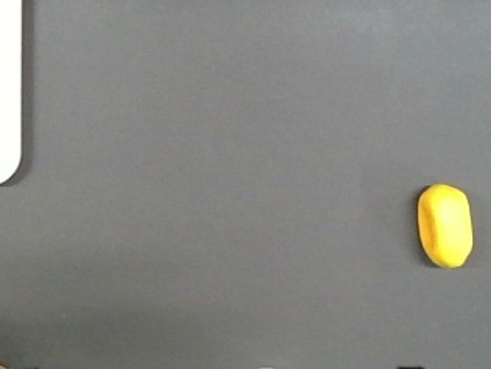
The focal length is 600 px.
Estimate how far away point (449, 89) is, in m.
0.58
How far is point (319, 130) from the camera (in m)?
0.59
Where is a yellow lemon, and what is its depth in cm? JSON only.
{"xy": [445, 223], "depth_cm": 56.2}
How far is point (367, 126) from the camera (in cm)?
58.9
